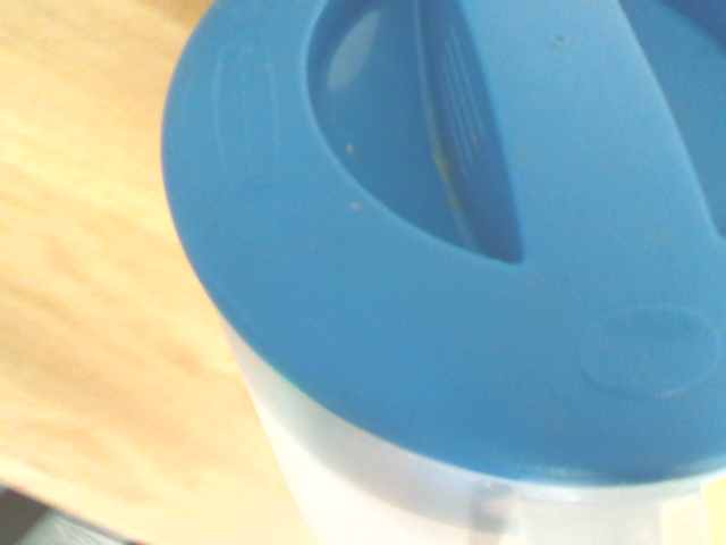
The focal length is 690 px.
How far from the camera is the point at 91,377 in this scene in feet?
1.250

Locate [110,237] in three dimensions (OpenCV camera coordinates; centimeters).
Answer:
(-13.8, -1.6, 37.7)

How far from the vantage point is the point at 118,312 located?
0.380 m

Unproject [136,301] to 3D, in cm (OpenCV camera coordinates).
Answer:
(-12.5, 1.9, 38.1)

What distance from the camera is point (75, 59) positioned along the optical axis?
370 millimetres

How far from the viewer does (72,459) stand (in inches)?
15.05

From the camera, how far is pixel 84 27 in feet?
1.214

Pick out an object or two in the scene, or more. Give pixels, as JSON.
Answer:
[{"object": "blue lid", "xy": [454, 226]}]

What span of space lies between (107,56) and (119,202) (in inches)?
3.08

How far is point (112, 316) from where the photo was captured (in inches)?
14.96

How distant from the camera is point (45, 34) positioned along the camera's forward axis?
1.207ft

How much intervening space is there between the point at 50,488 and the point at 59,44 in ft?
0.789

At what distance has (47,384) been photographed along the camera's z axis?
37.9cm

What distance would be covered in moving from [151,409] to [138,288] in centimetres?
6.8

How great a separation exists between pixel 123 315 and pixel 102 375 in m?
0.035
